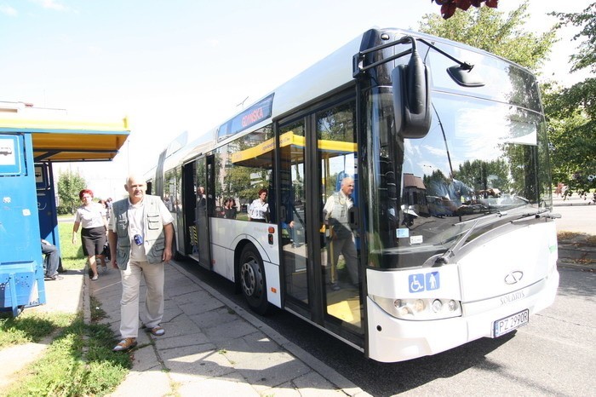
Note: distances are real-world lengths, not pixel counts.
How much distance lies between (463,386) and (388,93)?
256 cm

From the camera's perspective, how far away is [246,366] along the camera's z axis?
3619 mm

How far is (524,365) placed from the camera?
3387 millimetres

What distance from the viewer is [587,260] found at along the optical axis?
7.86 meters

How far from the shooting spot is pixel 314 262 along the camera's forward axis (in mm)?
3730

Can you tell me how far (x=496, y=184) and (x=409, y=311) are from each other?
1.55 metres

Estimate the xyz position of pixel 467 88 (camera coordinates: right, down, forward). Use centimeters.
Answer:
(151, -99, 322)

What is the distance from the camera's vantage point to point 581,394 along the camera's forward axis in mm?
2895

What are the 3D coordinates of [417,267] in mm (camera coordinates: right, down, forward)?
(927, 531, 2789)

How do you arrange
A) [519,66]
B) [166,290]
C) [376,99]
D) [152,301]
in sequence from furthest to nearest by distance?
[166,290] > [152,301] > [519,66] > [376,99]

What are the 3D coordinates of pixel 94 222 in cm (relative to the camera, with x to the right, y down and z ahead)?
(-453, 54, 800)

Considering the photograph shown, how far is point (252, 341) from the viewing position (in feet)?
13.9

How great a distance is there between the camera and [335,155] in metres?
3.48

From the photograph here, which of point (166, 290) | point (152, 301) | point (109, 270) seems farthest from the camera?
point (109, 270)

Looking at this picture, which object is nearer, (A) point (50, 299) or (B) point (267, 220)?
(B) point (267, 220)

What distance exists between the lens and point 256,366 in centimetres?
361

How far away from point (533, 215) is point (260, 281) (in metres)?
3.36

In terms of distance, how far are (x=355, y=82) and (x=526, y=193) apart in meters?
2.15

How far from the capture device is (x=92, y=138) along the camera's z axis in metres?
6.23

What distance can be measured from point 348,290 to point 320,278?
39 centimetres

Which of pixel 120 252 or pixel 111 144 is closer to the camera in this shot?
pixel 120 252

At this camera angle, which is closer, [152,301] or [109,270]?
[152,301]

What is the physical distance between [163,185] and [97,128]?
5685 millimetres
